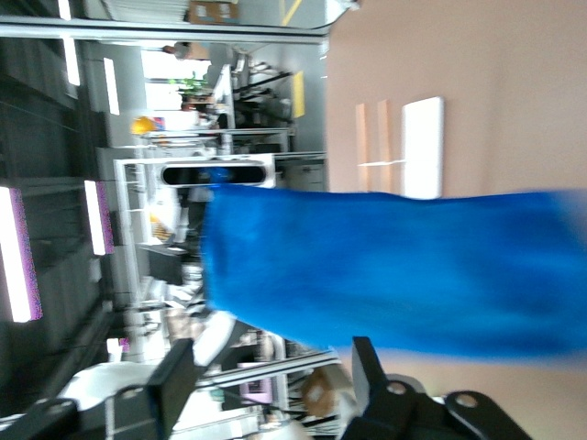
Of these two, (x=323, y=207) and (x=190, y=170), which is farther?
(x=190, y=170)

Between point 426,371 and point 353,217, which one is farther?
point 426,371

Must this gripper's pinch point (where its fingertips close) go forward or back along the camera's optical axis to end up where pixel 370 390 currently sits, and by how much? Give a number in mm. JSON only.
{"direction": "back", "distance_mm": 48}

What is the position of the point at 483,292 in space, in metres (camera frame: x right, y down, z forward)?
(0.127, 0.048, 0.238)

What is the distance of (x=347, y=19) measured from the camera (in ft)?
3.47

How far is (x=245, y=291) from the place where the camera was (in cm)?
24.5

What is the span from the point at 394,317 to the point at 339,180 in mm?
1000

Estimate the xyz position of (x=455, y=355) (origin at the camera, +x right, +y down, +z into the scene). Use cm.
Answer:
(10.2, 8.5, 22.5)

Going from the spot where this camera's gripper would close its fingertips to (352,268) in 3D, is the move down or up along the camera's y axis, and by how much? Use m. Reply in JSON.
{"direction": "up", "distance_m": 0.027}

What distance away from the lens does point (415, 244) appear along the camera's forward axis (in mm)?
254

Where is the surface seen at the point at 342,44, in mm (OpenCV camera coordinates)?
(145, -552, 1099)

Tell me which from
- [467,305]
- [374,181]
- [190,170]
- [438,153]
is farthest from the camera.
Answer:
[374,181]

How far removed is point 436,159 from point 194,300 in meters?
0.56

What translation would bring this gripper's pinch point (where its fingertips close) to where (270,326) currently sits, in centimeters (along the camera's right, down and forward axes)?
(-0.6, 1.1, 7.4)

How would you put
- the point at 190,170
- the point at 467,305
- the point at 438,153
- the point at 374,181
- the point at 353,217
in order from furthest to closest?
1. the point at 374,181
2. the point at 438,153
3. the point at 190,170
4. the point at 353,217
5. the point at 467,305

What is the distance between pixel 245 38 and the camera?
111.0cm

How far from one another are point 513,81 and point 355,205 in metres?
0.45

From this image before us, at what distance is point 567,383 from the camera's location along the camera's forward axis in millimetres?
500

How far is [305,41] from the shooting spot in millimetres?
1168

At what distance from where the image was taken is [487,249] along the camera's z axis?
0.827 ft

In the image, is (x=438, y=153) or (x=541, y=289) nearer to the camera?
(x=541, y=289)

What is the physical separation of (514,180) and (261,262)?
487 mm

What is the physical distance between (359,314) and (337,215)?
2.93 inches

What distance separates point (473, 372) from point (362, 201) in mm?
579

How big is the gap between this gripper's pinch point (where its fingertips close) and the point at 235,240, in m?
0.11

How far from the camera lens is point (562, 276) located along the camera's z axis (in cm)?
24.4

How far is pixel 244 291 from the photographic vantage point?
0.803 ft
